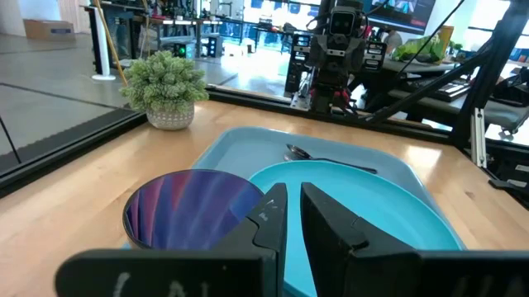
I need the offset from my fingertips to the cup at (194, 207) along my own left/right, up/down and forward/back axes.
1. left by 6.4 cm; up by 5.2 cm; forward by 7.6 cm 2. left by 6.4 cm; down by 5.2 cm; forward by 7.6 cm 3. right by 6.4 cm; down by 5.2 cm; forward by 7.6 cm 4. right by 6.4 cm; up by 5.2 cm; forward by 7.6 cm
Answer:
2
